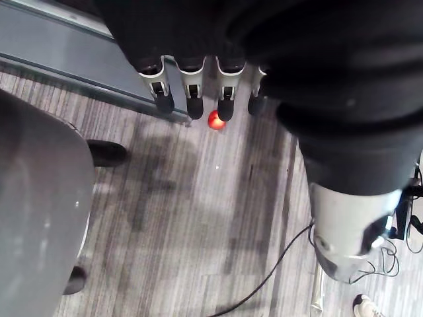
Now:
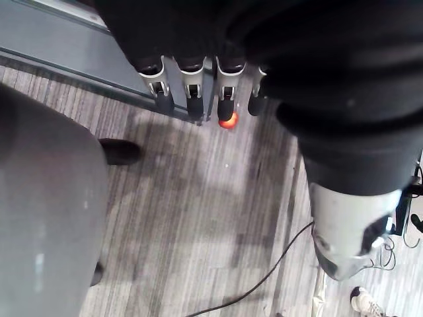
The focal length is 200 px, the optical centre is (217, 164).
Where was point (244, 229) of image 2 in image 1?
[237, 233]
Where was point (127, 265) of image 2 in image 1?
[112, 271]
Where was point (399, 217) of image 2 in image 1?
[400, 220]
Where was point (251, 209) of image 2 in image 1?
[244, 212]
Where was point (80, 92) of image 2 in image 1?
[64, 93]
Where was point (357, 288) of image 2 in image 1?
[360, 296]
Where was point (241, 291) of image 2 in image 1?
[235, 299]
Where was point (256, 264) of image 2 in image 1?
[250, 270]
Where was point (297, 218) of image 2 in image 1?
[293, 222]
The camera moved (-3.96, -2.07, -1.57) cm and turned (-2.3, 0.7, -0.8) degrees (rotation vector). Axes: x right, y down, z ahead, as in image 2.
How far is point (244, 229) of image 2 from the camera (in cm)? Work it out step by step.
Match in image 1: (237, 233)
Lens distortion: small
Corrected for the turn = (237, 233) rotated by (2.3, -0.7, 0.8) degrees = (233, 224)
Shift in x = 233 - 244 = -11 px
Pixels from centre = 233 - 217 = 16 px
Depth = (focal length * move right - pixels from centre * move ahead) / shift = (200 * (-3.96) - 16 * (-1.57)) / (-11) = (-792 - (-25.12)) / (-11) = -766.88 / (-11) = 69.7 cm
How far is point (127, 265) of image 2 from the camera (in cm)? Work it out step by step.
Match in image 1: (112, 271)
Lens distortion: small
Corrected for the turn = (112, 271) rotated by (2.3, -0.7, 0.8) degrees = (110, 260)
Shift in x = 110 - 127 = -17 px
Pixels from centre = 110 - 217 = -107 px
Depth = (focal length * move right - pixels from centre * move ahead) / shift = (200 * (-3.96) - (-107) * (-1.57)) / (-17) = (-792 - 167.99) / (-17) = -959.99 / (-17) = 56.5 cm
